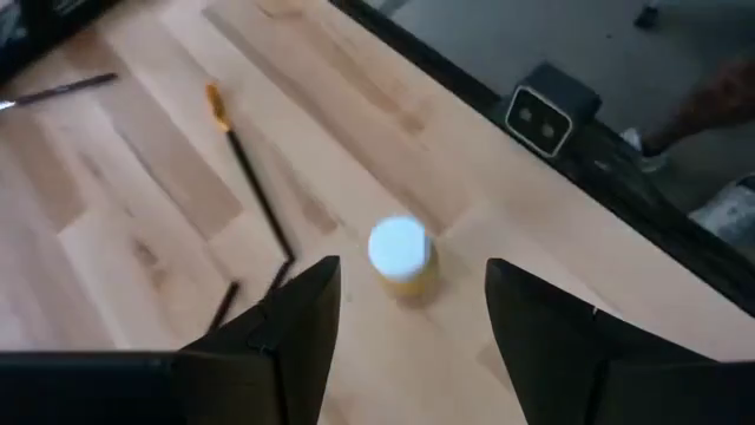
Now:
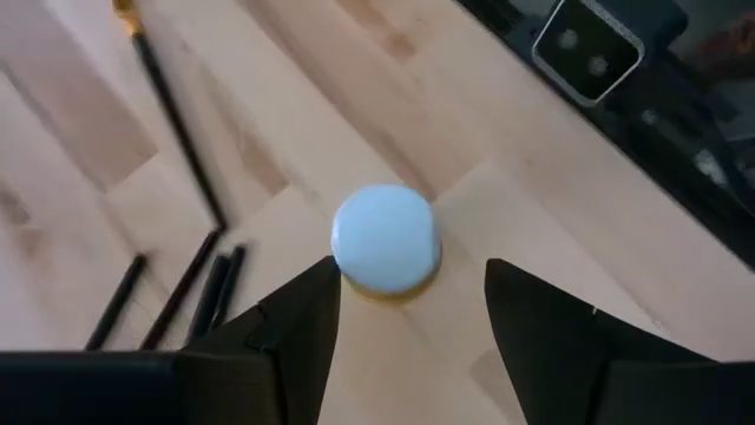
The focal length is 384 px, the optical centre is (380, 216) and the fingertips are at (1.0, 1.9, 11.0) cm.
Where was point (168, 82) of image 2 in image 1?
[250, 161]
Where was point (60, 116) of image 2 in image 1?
[177, 189]
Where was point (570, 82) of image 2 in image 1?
[533, 142]
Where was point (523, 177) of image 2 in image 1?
[507, 213]
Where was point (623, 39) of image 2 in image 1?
[558, 113]
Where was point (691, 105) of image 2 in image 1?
[616, 152]
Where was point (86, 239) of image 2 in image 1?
[196, 273]
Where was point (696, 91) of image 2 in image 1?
[613, 143]
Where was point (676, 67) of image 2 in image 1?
[598, 129]
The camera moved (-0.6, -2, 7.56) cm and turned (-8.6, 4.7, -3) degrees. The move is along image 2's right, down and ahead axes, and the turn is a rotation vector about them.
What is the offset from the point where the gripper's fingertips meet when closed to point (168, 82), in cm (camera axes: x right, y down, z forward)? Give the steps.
Match in image 1: (250, 161)
Lens distortion: small
With the camera's turn undone = (250, 161) rotated by (8.6, -4.7, 3) degrees = (213, 89)
Disparity in x = 213 − 168 = 45 px
Pixels from centre = 213 − 380 = -167 px
Depth = (focal length × move right − pixels from centre × move ahead) / disparity = (384 × (-0.6) − (-167) × 7.56) / 45 = (-230.4 − (-1262.52)) / 45 = 1032.12 / 45 = 22.9 cm
Right of the camera ≈ -12.8 cm
Down from the camera ≈ -8.1 cm
From the fingertips = (right, down, depth) − fingertips = (-12.8, -8.1, 22.9) − (1.0, 1.9, 11.0) = (-13.8, -10.0, 11.9) cm
Between the fingers? no
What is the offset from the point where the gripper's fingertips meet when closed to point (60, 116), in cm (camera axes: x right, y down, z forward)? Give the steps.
Match in image 1: (177, 189)
Lens distortion: small
With the camera's turn undone = (177, 189) rotated by (8.6, -4.7, 3) degrees = (132, 115)
Disparity in x = 132 − 60 = 72 px
Pixels from centre = 132 − 380 = -248 px
Depth = (focal length × move right − pixels from centre × move ahead) / disparity = (384 × (-0.6) − (-248) × 7.56) / 72 = (-230.4 − (-1874.88)) / 72 = 1644.48 / 72 = 22.8 cm
Right of the camera ≈ -19.3 cm
Down from the camera ≈ -6.1 cm
From the fingertips = (right, down, depth) − fingertips = (-19.3, -6.1, 22.8) − (1.0, 1.9, 11.0) = (-20.3, -8.0, 11.8) cm
Between the fingers? no
